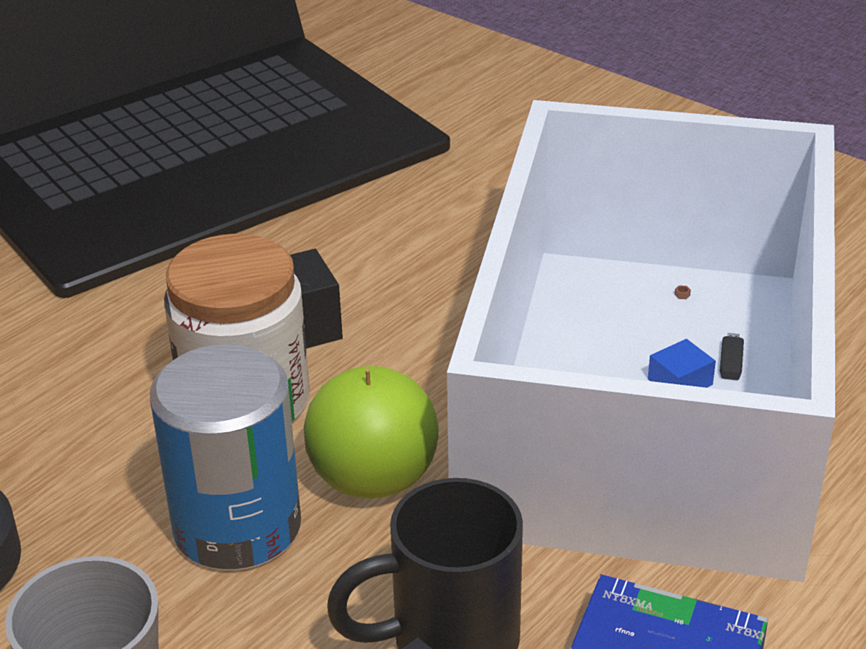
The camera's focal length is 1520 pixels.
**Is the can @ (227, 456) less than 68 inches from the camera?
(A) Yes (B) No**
A

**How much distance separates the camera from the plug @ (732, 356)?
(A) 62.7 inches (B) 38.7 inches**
B

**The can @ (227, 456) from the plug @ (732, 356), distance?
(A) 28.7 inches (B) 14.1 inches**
B

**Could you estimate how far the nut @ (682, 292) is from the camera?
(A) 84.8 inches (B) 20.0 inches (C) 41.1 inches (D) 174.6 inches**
C

